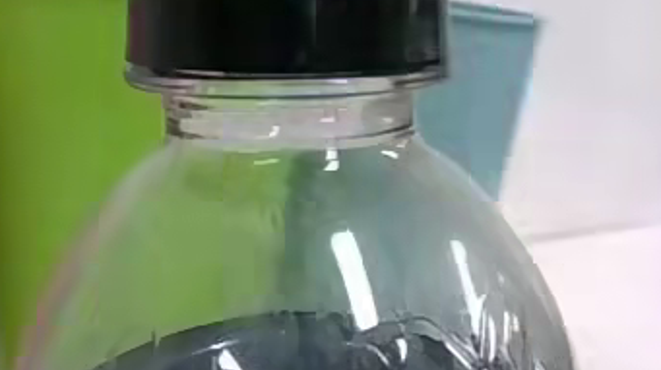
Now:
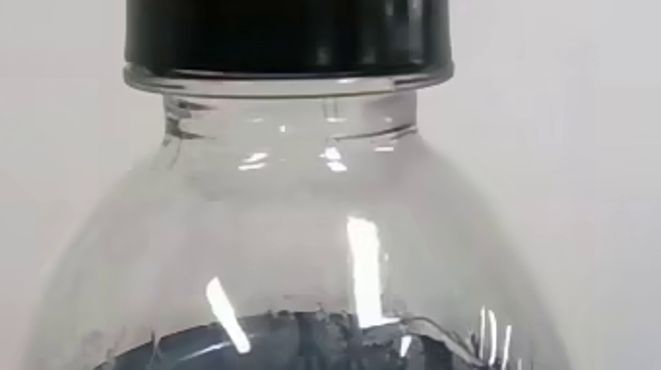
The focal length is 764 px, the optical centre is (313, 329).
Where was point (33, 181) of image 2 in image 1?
out of view
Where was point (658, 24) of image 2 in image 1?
out of view
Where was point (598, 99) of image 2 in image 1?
out of view
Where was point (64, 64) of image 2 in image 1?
out of view
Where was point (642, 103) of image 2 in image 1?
out of view
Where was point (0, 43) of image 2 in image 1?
out of view
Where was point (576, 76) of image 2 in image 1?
out of view
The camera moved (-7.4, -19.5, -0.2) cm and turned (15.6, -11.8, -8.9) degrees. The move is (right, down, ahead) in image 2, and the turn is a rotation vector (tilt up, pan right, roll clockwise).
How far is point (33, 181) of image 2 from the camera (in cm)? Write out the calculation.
Match in image 1: out of view, so can't triangulate
Estimated depth ≈ 35.3 cm
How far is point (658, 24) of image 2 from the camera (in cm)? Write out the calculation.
Match in image 1: out of view, so can't triangulate
Estimated depth ≈ 42.7 cm
